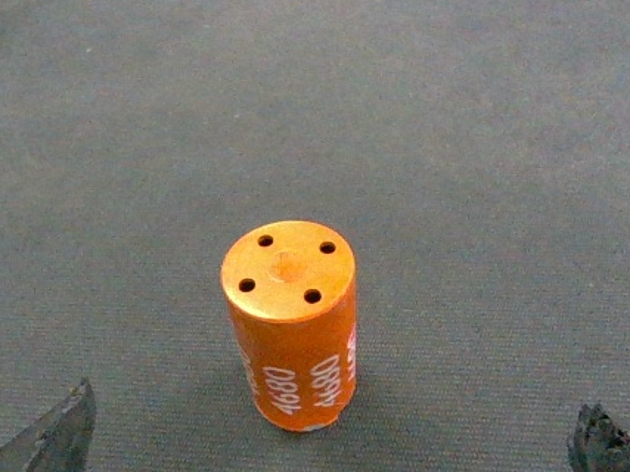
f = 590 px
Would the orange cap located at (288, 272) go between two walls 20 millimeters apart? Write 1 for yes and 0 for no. 0
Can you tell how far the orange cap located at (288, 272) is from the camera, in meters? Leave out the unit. 0.198
